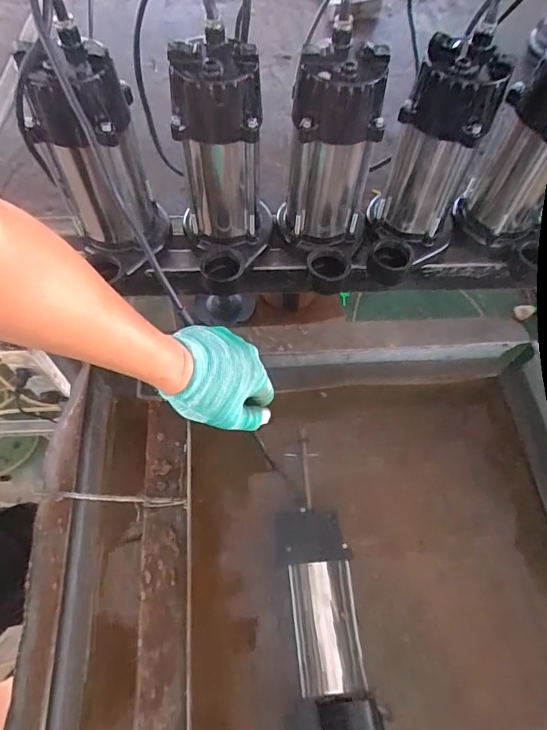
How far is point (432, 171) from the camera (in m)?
0.48
